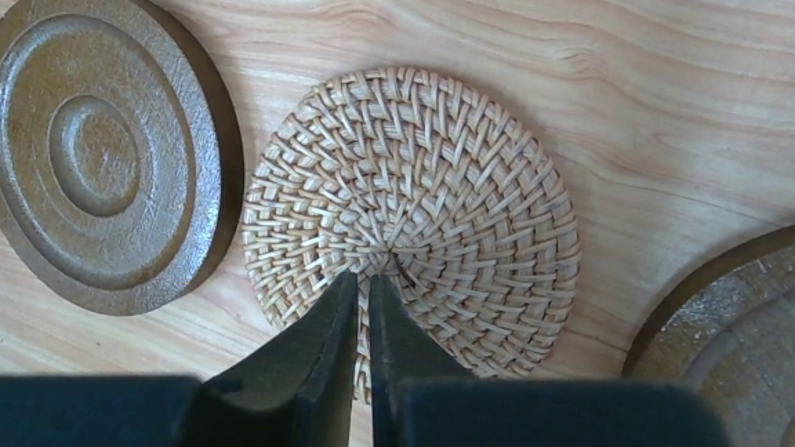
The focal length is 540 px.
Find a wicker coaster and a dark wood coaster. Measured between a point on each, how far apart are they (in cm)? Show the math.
Wicker coaster: at (400, 175), depth: about 14.2 cm
Dark wood coaster: at (741, 331), depth: about 11.8 cm
Gap across the image: about 8.4 cm
Depth gap = 14.2 - 11.8 = 2.4 cm
Total distance = sqrt(gap across the image^2 + depth gap^2) = sqrt(8.4^2 + 2.4^2) = 8.7 cm
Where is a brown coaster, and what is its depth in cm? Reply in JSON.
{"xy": [106, 134], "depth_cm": 17.5}
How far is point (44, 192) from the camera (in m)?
0.190
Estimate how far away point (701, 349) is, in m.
0.122
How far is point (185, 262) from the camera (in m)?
0.171
